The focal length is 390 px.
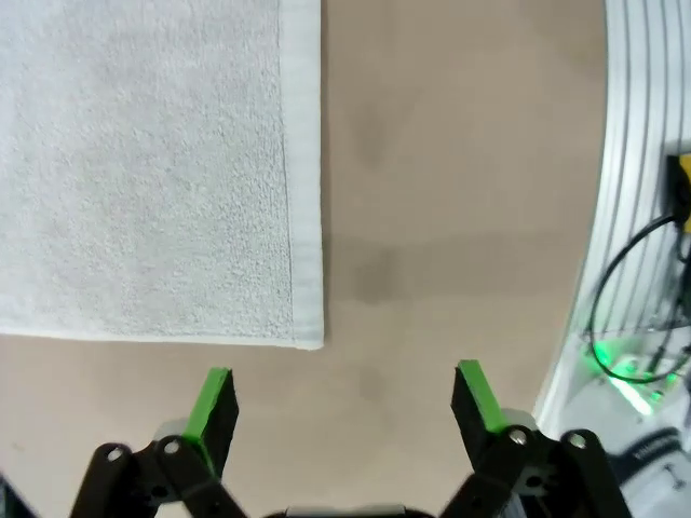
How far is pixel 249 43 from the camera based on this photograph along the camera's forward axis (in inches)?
6.03

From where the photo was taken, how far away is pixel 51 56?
0.475 ft

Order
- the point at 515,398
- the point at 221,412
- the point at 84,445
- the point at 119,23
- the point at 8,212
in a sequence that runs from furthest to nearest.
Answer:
the point at 84,445, the point at 515,398, the point at 8,212, the point at 119,23, the point at 221,412

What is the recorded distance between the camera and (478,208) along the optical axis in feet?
0.615

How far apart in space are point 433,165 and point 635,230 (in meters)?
0.319

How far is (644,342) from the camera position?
1.260 ft

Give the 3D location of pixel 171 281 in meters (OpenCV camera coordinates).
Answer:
(-0.095, 0.008, 0.201)

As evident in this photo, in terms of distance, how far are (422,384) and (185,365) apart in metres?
0.148

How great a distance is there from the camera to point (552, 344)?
0.224m

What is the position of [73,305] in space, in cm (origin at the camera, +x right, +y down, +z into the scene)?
(-17.2, 2.5, 20.7)

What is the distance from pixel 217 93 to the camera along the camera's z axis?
6.38 inches

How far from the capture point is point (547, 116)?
16.7cm

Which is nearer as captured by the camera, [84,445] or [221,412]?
[221,412]

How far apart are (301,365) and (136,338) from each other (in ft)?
0.344

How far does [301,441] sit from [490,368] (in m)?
0.137

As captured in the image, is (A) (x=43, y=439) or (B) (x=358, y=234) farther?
(A) (x=43, y=439)

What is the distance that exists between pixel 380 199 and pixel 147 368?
0.180m

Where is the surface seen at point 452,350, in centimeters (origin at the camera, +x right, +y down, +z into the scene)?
(6.4, 5.0, 22.2)

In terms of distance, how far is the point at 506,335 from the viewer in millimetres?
219

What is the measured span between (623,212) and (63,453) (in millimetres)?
615

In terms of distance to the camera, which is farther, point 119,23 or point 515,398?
point 515,398

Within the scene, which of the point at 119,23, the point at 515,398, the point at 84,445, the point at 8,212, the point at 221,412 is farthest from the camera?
the point at 84,445

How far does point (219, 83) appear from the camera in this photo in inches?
6.31
